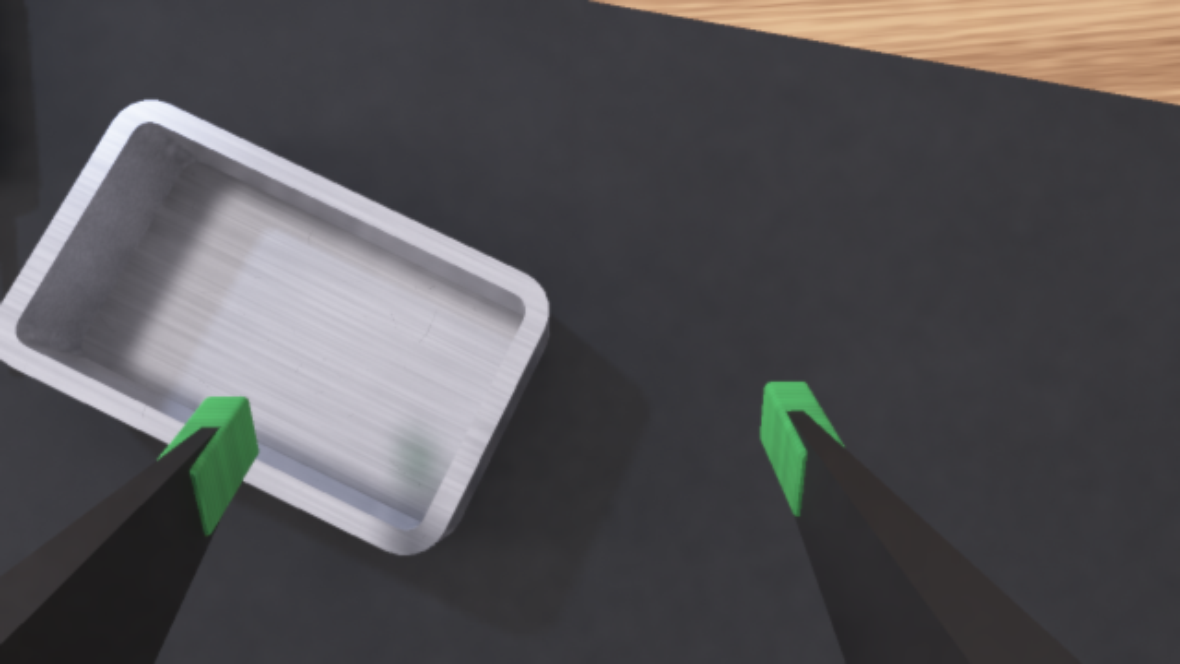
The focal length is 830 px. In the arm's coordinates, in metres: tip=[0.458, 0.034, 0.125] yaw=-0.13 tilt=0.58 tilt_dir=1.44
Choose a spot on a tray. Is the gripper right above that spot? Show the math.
Tray: at (279, 323)
Where the gripper would land: (529, 435)
Gap right in the picture: about -0.078 m
Gap up in the picture: about 0.037 m
Picture right, in the arm's axes = (cos(yaw), sin(yaw)) = (cos(-0.13), sin(-0.13)) = (0.992, -0.130)
Picture up, in the arm's axes = (-sin(yaw), cos(yaw)) = (0.130, 0.992)
Move = gap right * picture right + gap up * picture up = -0.078 * (0.992, -0.130) + 0.037 * (0.130, 0.992) = (-0.073, 0.047) m
Goal = tip + move = (0.458, 0.034) + (-0.073, 0.047) = (0.385, 0.081) m
Length of the move = sqrt((-0.073)^2 + 0.047^2) = 0.087 m
Lined up (within 0.02 m)? 0.087 >= 0.02, so no
